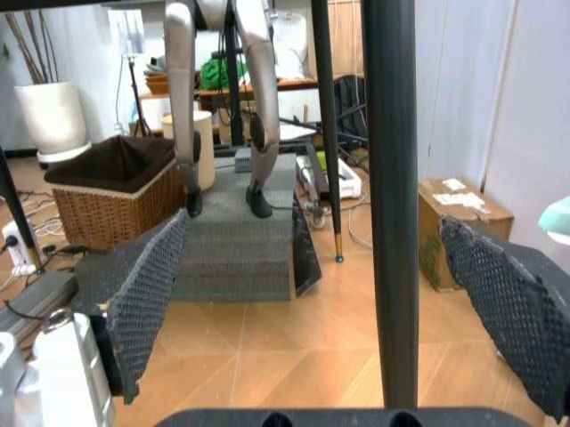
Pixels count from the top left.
nearer item, point <155, 282> vs point <467, 52>	point <155, 282>
nearer item, the wicker basket at pixel <116, 192> vs point <400, 49>	point <400, 49>
nearer item, point <513, 172> vs point <412, 333>	point <412, 333>
distance from camera to point <272, 288>	949 mm
camera-to-point <547, 27> distance	738 mm
